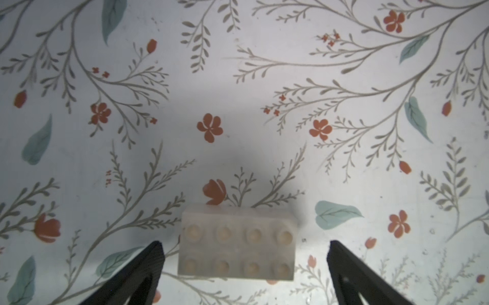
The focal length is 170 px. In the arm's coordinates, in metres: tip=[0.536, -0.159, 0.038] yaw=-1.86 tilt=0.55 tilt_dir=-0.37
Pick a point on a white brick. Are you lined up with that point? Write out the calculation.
White brick: at (236, 243)
Where the gripper would land: (244, 249)
Gap right in the picture ~ -0.004 m
Gap up in the picture ~ 0.004 m
Picture right, in the arm's axes = (cos(yaw), sin(yaw)) = (cos(-1.86), sin(-1.86)) = (-0.285, -0.958)
Picture up, in the arm's axes = (-sin(yaw), cos(yaw)) = (0.958, -0.285)
Move = gap right * picture right + gap up * picture up = -0.004 * (-0.285, -0.958) + 0.004 * (0.958, -0.285) = (0.005, 0.003) m
New position = tip + move = (0.536, -0.159) + (0.005, 0.003) = (0.541, -0.156) m
Length of the move = sqrt(0.005**2 + 0.003**2) = 0.006 m
Lined up (within 0.02 m)? 0.006 < 0.02, so yes
